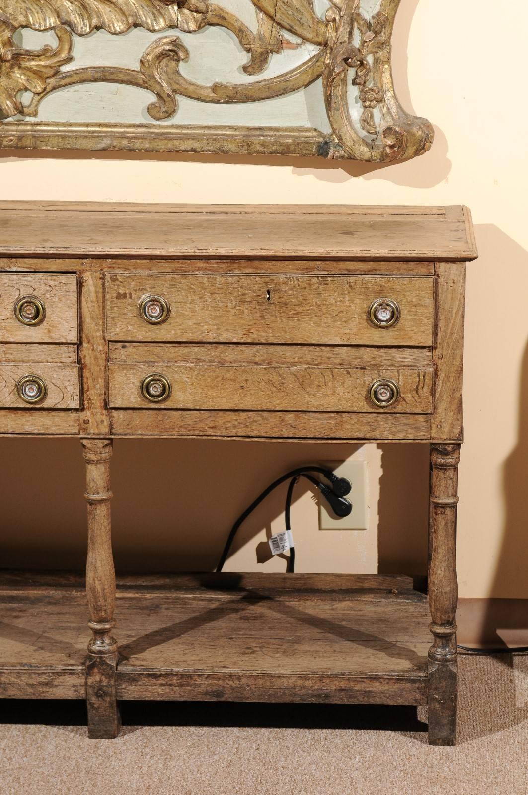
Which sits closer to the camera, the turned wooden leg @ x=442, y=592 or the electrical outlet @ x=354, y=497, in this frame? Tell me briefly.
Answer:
The turned wooden leg.
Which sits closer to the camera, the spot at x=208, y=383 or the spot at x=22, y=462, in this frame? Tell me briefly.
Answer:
The spot at x=208, y=383.
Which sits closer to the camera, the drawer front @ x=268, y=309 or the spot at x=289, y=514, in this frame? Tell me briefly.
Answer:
The drawer front @ x=268, y=309.
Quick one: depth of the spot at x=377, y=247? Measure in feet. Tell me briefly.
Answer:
It's 6.0 ft away.
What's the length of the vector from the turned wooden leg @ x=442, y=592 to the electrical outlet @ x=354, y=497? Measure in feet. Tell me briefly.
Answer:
1.3 ft
